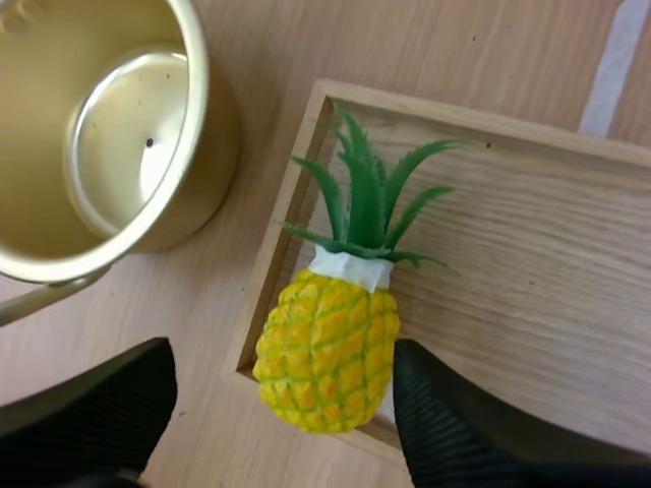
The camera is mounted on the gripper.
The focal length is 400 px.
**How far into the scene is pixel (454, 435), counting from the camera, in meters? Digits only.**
0.072

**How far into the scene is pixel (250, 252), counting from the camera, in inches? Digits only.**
9.1

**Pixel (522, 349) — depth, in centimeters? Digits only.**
17.7

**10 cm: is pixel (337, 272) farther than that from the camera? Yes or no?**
Yes.

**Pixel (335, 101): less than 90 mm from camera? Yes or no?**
No.

